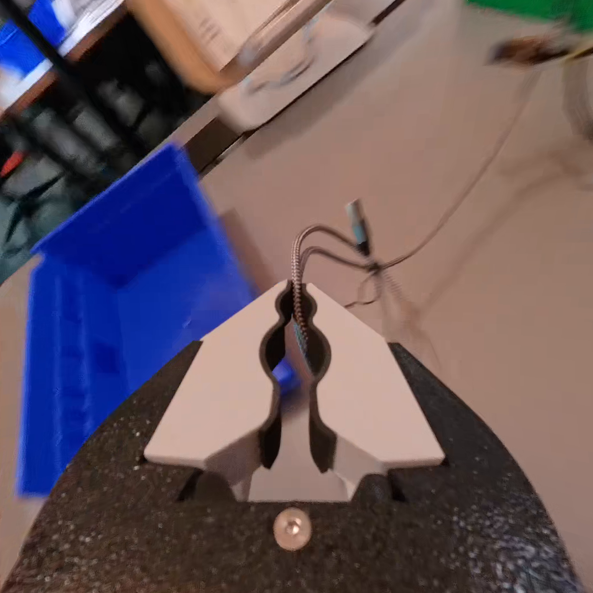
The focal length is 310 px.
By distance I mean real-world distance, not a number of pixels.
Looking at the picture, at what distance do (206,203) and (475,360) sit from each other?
0.261m

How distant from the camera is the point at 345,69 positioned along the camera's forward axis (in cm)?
47.2

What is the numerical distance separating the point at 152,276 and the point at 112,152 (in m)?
1.838

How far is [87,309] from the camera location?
0.370 metres

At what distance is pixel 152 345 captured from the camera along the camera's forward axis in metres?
0.367

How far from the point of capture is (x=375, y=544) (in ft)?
0.150

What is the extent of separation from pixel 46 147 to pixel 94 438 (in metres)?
1.841

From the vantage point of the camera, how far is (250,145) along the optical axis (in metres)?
0.478

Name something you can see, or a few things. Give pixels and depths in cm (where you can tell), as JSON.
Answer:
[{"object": "metal plug", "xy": [358, 224], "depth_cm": 23.2}, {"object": "braided silver cable", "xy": [299, 291]}]

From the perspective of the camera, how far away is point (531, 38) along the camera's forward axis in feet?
0.696

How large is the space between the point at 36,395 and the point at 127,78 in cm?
185.0

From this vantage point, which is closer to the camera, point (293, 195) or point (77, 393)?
point (77, 393)

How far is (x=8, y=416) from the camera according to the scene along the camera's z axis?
1.352 ft

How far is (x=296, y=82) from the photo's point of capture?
1.634 ft

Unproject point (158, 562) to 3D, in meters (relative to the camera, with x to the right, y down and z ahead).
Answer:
(-0.021, 0.040, 0.043)

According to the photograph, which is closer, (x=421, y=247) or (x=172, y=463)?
(x=172, y=463)

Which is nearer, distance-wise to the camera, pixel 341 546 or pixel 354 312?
pixel 341 546

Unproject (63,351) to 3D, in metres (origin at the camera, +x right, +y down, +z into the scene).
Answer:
(-0.236, 0.057, 0.307)
